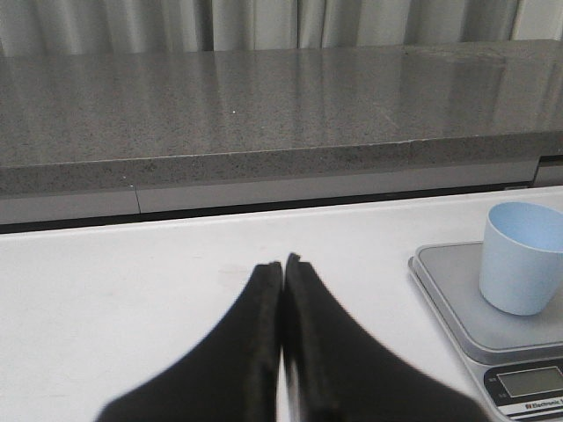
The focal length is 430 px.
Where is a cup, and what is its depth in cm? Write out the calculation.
Position in the image: (521, 277)
Opposite edges: (517, 314), (528, 203)
Span in pixels = sqrt((528 - 517)^2 + (314 - 203)^2) = 112 px
Physical span: about 9.9 cm
Depth = focal length * physical span / span in pixels = 430 * 9.9 / 112 = 38.0 cm
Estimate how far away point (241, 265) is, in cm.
50.9
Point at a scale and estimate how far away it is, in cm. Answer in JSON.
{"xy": [511, 353], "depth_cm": 35.9}
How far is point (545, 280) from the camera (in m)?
0.36
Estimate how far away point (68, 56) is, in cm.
102.2
